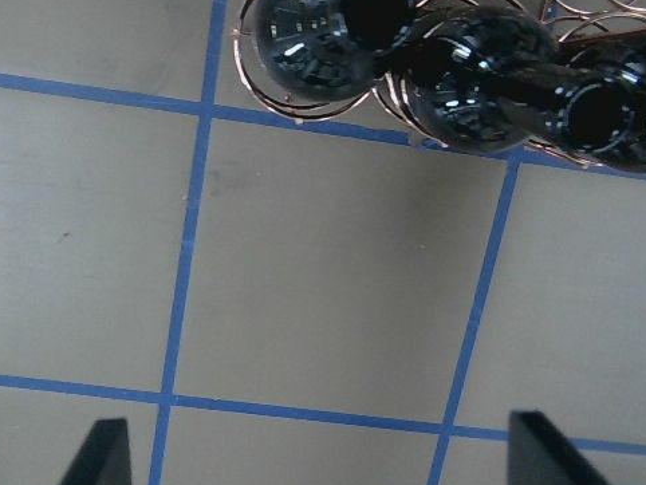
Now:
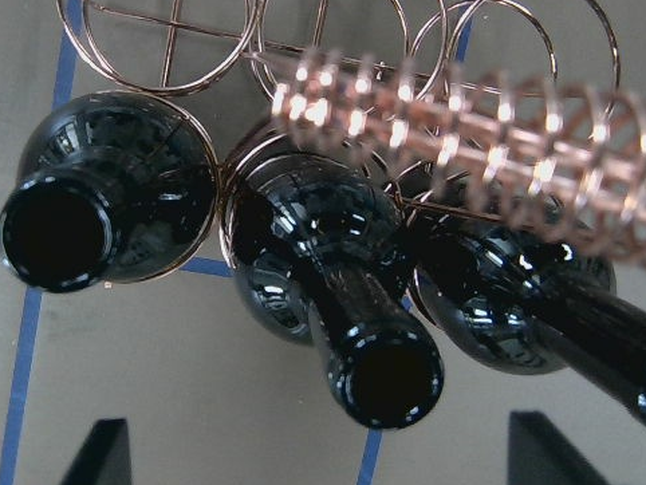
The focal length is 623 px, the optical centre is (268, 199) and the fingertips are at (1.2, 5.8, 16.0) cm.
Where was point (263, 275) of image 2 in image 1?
[445, 94]
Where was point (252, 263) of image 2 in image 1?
[435, 87]
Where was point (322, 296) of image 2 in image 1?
[511, 89]
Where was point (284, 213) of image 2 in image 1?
[458, 46]
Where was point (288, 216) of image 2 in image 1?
[462, 47]
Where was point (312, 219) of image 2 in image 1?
[485, 44]
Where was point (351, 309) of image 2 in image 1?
[546, 83]
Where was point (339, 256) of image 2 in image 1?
[517, 62]
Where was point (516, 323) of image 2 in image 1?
out of view
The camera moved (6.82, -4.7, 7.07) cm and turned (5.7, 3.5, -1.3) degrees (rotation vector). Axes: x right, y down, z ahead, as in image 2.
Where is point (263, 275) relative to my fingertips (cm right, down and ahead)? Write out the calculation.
In image 1: (445, 94)
Lens distortion: small
Without the rotation = (445, 94) rotated by (-5.7, -3.5, 1.3) degrees = (404, 162)
Disparity in x = 404 − 263 = 141 px
Pixels from centre = 404 − 268 = 136 px
Depth = (focal length × move right − pixels from centre × move ahead) ÷ disparity = (623 × 6.82 − 136 × 7.07) ÷ 141 = (4248.86 − 961.52) ÷ 141 = 3287.34 ÷ 141 = 23.3 cm
Right of the camera = (x − centre x) × depth ÷ focal length = (263 − 268) × 23.3 ÷ 623 = -0.2 cm
Down from the camera = (y − centre y) × depth ÷ focal length = (275 − 199) × 23.3 ÷ 623 = 2.8 cm
From the fingertips = (right, down, depth) − fingertips = (-0.2, 2.8, 23.3) − (1.2, 5.8, 16.0) = (-1.4, -3.0, 7.3) cm
Between the fingers? no
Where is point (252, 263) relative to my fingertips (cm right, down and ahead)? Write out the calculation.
In image 1: (435, 87)
Lens distortion: small
Without the rotation = (435, 87) rotated by (-5.7, -3.5, 1.3) degrees = (395, 154)
Disparity in x = 395 − 252 = 143 px
Pixels from centre = 395 − 268 = 127 px
Depth = (focal length × move right − pixels from centre × move ahead) ÷ disparity = (623 × 6.82 − 127 × 7.07) ÷ 143 = (4248.86 − 897.89) ÷ 143 = 3350.97 ÷ 143 = 23.4 cm
Right of the camera = (x − centre x) × depth ÷ focal length = (252 − 268) × 23.4 ÷ 623 = -0.6 cm
Down from the camera = (y − centre y) × depth ÷ focal length = (263 − 199) × 23.4 ÷ 623 = 2.4 cm
From the fingertips = (right, down, depth) − fingertips = (-0.6, 2.4, 23.4) − (1.2, 5.8, 16.0) = (-1.8, -3.4, 7.4) cm
Between the fingers? no
